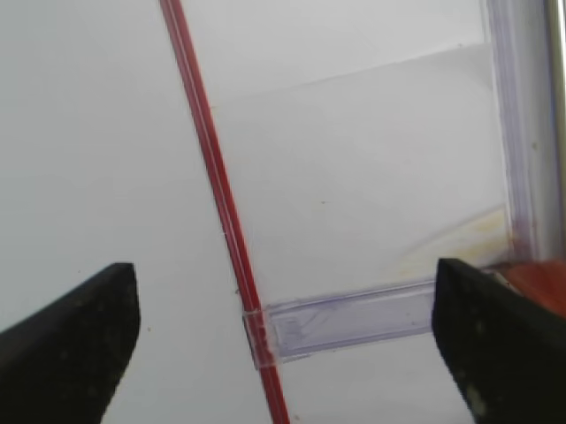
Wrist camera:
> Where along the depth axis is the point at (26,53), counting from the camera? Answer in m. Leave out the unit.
0.233
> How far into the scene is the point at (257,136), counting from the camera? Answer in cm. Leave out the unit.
24.1
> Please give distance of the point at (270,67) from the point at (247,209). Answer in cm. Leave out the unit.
8.1
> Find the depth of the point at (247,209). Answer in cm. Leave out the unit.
25.3
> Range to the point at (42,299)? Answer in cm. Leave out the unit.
27.3
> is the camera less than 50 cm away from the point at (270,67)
Yes.
